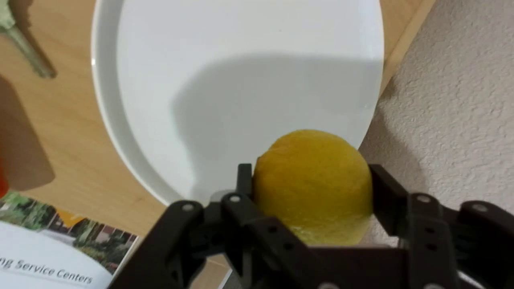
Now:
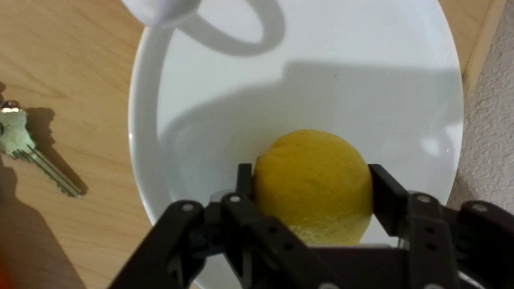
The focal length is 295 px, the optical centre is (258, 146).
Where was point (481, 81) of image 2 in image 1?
[413, 64]
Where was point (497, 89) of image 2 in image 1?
[424, 73]
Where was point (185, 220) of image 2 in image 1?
on the gripper
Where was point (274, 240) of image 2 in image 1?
on the gripper
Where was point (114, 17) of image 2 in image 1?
out of view
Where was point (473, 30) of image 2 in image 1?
[408, 13]
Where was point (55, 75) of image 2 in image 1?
out of view
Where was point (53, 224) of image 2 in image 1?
[23, 95]
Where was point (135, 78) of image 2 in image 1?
out of view
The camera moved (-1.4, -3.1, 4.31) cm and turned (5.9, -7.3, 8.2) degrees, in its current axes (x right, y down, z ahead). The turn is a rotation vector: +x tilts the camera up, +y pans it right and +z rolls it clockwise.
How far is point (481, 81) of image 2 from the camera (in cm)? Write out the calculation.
In image 1: (413, 64)
Lens distortion: small
Without the rotation = (413, 64) rotated by (-5.9, 7.3, -8.2) degrees = (447, 66)
Parallax in x = 447 - 481 = -34 px
Pixels from centre = 447 - 258 = 189 px
Depth = (focal length · move right - pixels from centre · move ahead) / parallax = (295 · (-1.4) - 189 · 4.31) / (-34) = (-413 - 814.59) / (-34) = -1227.59 / (-34) = 36.1 cm
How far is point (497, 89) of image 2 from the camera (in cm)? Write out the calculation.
In image 1: (424, 73)
Lens distortion: small
Without the rotation = (424, 73) rotated by (-5.9, 7.3, -8.2) degrees = (461, 73)
Parallax in x = 461 - 497 = -36 px
Pixels from centre = 461 - 258 = 203 px
Depth = (focal length · move right - pixels from centre · move ahead) / parallax = (295 · (-1.4) - 203 · 4.31) / (-36) = (-413 - 874.93) / (-36) = -1287.93 / (-36) = 35.8 cm
